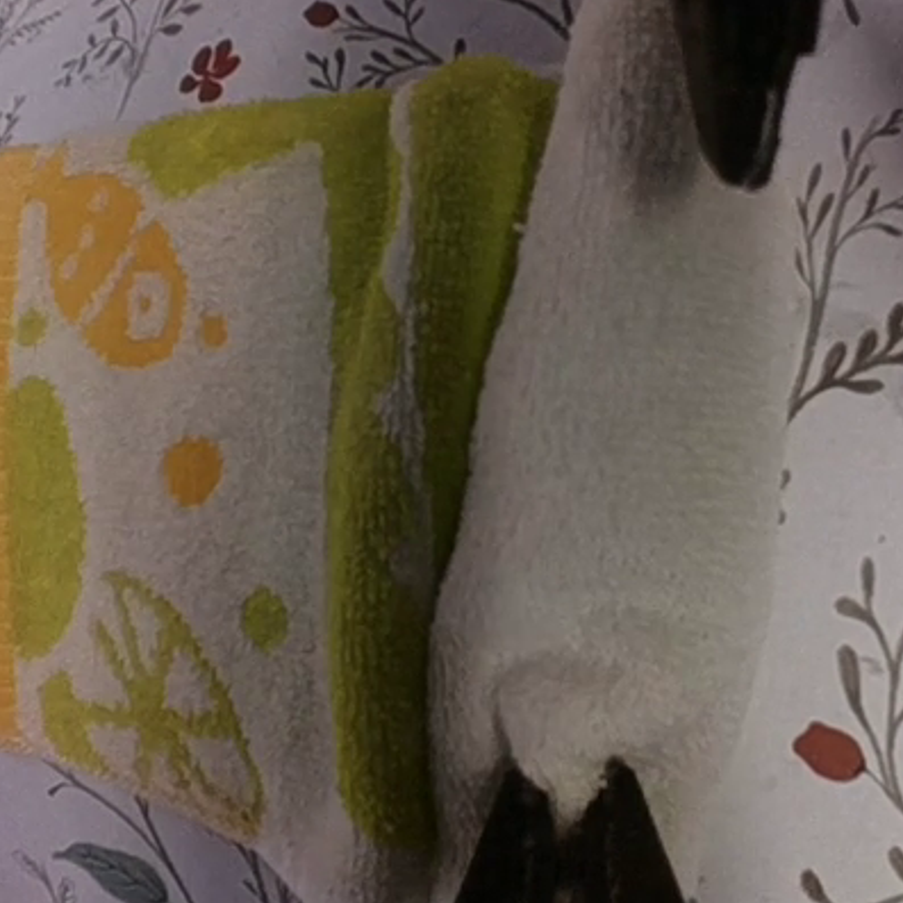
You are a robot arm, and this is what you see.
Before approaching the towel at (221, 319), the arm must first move 0.057 m left and 0.049 m up.
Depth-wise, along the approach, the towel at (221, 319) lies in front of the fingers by 0.050 m.
